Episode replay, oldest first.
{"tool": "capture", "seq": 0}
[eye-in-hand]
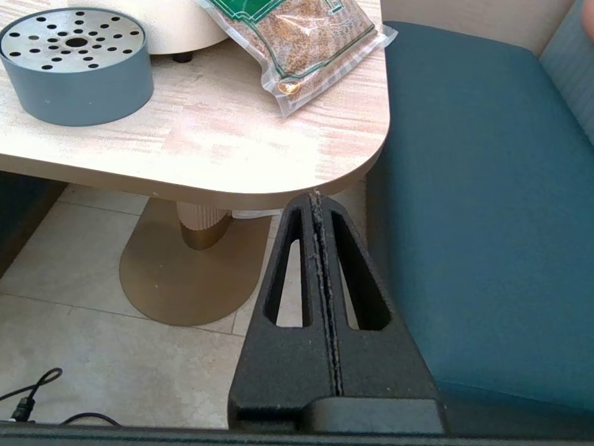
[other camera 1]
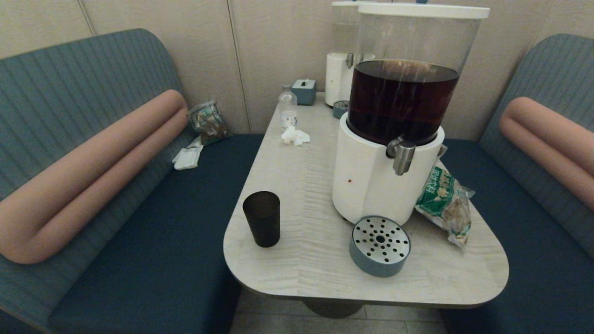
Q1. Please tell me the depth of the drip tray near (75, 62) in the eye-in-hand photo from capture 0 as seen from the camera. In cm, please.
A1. The estimated depth of the drip tray near (75, 62) in the eye-in-hand photo from capture 0 from the camera is 30.9 cm.

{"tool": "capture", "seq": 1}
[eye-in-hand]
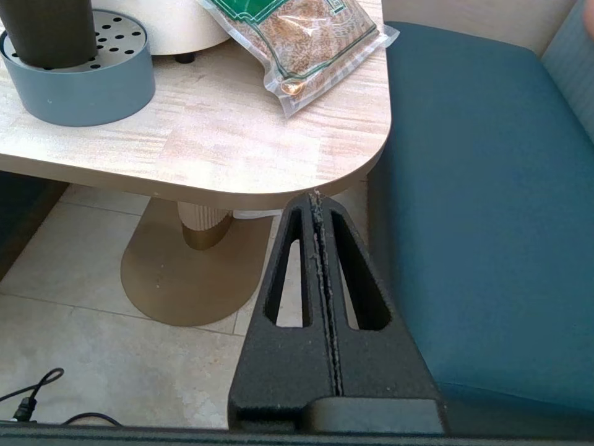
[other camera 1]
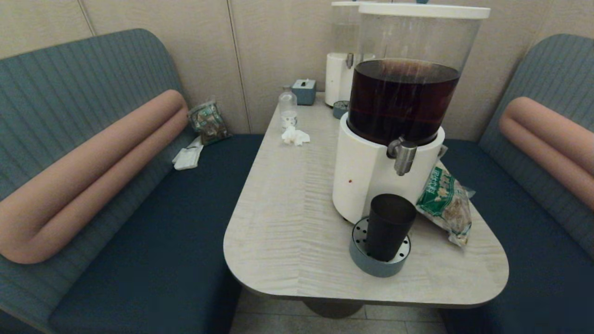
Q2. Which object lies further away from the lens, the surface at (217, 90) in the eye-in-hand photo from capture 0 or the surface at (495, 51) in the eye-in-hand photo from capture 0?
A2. Of the surface at (217, 90) in the eye-in-hand photo from capture 0 and the surface at (495, 51) in the eye-in-hand photo from capture 0, the more remote from the camera is the surface at (495, 51) in the eye-in-hand photo from capture 0.

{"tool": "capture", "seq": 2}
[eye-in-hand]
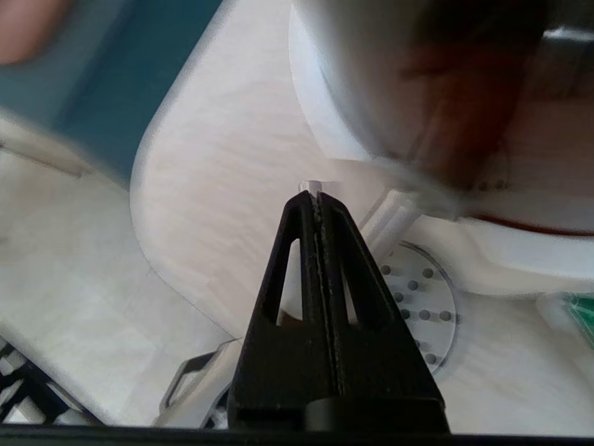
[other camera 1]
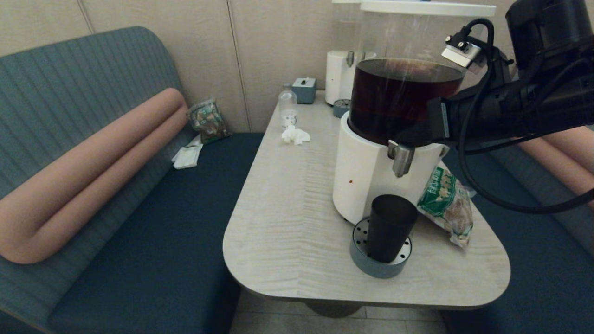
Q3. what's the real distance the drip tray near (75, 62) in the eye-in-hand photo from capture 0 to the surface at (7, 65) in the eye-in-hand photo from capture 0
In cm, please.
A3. The direct distance between the drip tray near (75, 62) in the eye-in-hand photo from capture 0 and the surface at (7, 65) in the eye-in-hand photo from capture 0 works out to 5.3 cm.

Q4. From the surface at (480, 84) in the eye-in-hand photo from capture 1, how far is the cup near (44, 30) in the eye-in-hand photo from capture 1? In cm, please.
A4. The actual distance between the surface at (480, 84) in the eye-in-hand photo from capture 1 and the cup near (44, 30) in the eye-in-hand photo from capture 1 is close to 103.6 cm.

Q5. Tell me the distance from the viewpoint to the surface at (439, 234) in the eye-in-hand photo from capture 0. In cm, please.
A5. The surface at (439, 234) in the eye-in-hand photo from capture 0 has a depth from the camera of 70.4 cm.

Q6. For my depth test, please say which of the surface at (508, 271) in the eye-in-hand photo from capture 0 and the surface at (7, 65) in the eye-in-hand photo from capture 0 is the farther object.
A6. Out of the surface at (508, 271) in the eye-in-hand photo from capture 0 and the surface at (7, 65) in the eye-in-hand photo from capture 0, the one further from the camera is the surface at (508, 271) in the eye-in-hand photo from capture 0.

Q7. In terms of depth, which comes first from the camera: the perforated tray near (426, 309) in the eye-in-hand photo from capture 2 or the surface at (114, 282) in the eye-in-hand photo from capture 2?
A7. Checking the perforated tray near (426, 309) in the eye-in-hand photo from capture 2 against the surface at (114, 282) in the eye-in-hand photo from capture 2, the one with less depth is the perforated tray near (426, 309) in the eye-in-hand photo from capture 2.

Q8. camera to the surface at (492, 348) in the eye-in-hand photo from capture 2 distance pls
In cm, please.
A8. The distance from the camera to the surface at (492, 348) in the eye-in-hand photo from capture 2 is 32.1 cm.

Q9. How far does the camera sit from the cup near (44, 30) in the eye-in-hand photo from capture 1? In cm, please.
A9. Measured from the camera, the cup near (44, 30) in the eye-in-hand photo from capture 1 is 27.9 cm away.

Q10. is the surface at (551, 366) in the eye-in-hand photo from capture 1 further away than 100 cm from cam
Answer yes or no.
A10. no

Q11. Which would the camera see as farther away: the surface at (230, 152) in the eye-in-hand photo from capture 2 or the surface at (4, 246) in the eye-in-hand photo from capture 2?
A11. Of the surface at (230, 152) in the eye-in-hand photo from capture 2 and the surface at (4, 246) in the eye-in-hand photo from capture 2, the one sitting further away is the surface at (4, 246) in the eye-in-hand photo from capture 2.

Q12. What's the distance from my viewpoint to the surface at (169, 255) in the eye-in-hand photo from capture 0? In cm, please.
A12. Measured from the camera, the surface at (169, 255) in the eye-in-hand photo from capture 0 is 104.0 cm away.

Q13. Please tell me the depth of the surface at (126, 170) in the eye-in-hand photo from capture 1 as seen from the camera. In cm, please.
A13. The camera sees the surface at (126, 170) in the eye-in-hand photo from capture 1 at a depth of 30.2 cm.

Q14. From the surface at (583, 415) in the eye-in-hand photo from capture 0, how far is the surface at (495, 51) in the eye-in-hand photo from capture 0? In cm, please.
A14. The distance separating the surface at (583, 415) in the eye-in-hand photo from capture 0 and the surface at (495, 51) in the eye-in-hand photo from capture 0 is roughly 100.7 cm.

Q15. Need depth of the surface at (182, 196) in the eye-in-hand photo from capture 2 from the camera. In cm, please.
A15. In camera coordinates, the surface at (182, 196) in the eye-in-hand photo from capture 2 has a depth of 45.1 cm.

